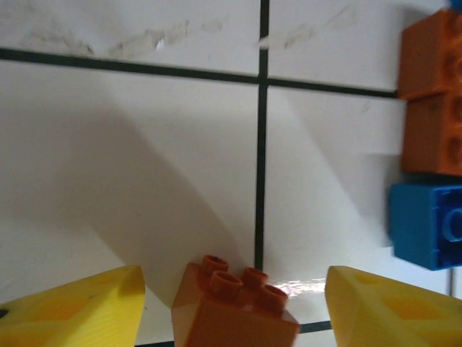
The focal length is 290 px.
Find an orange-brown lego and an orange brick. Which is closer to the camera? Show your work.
Orange-brown lego: pixel (220, 310), depth ~ 8.1 cm
Orange brick: pixel (432, 144), depth ~ 11.4 cm
Compare the depths: 8.1 < 11.4
Answer: orange-brown lego
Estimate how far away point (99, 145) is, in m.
0.10
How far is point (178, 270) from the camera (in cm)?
10.5
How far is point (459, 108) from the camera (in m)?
0.11
